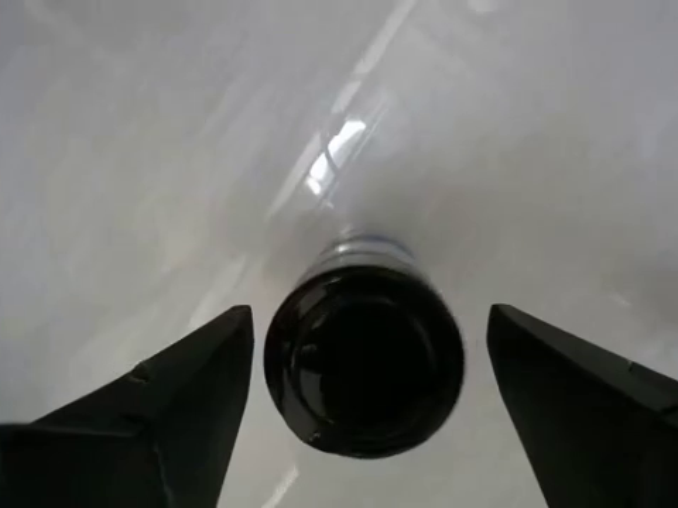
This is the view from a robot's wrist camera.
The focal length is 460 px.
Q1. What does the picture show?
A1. A round black-topped object sits on a shiny pale surface between two dark gripper fingers.

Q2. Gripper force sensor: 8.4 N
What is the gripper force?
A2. 8.4 N

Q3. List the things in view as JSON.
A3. ["round black-topped object", "left gripper finger", "right gripper finger", "shiny pale surface"]

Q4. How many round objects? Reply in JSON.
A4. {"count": 1}

